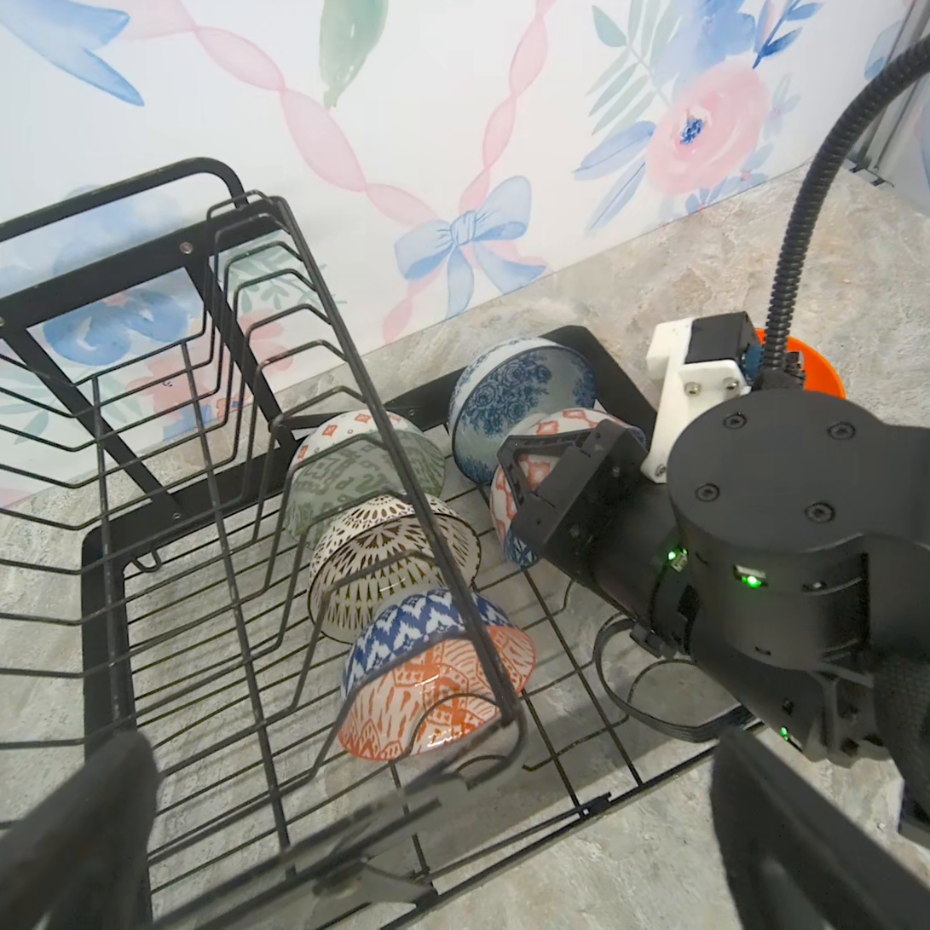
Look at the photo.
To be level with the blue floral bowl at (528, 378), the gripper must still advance 12.6 in.
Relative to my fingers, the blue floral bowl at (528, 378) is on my right.
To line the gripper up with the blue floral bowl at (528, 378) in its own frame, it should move 2.9 in to the right and 2.5 in down.
